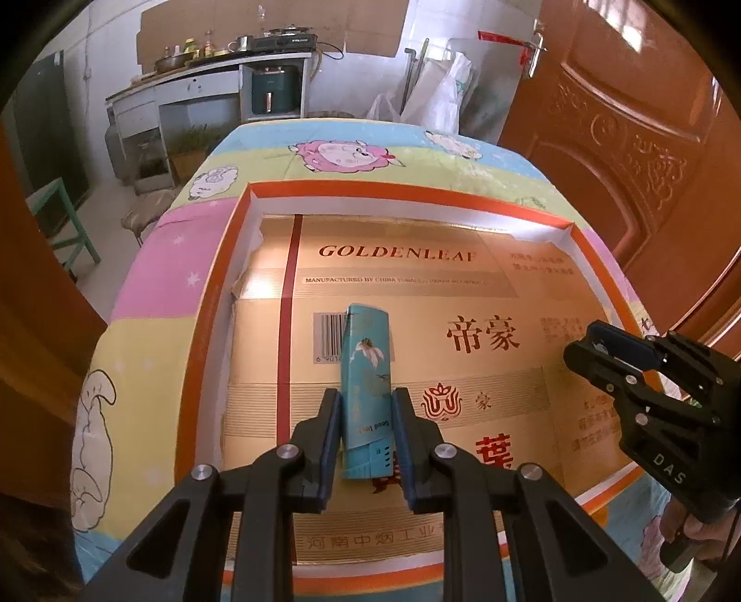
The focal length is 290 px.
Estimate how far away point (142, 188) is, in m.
1.245
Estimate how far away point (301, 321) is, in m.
0.145
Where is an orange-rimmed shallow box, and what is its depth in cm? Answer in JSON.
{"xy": [217, 296], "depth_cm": 13.1}
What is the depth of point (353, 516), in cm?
10.2
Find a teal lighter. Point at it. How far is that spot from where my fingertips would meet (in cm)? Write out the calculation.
Where the fingertips would meet: at (367, 397), depth ≈ 13.1 cm
Teal lighter: at (365, 370), depth ≈ 12.3 cm
Ahead = object depth − fingertip depth = 12.3 − 13.1 = -0.8 cm
Right of the fingertips ≈ -0.1 cm
Down from the fingertips ≈ -1.4 cm
Straight-line distance = √(ahead² + right² + down²) = √((-0.8)² + (-0.1)² + (-1.4)²) = 1.6 cm
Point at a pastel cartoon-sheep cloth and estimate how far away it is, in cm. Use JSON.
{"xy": [334, 153], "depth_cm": 28.9}
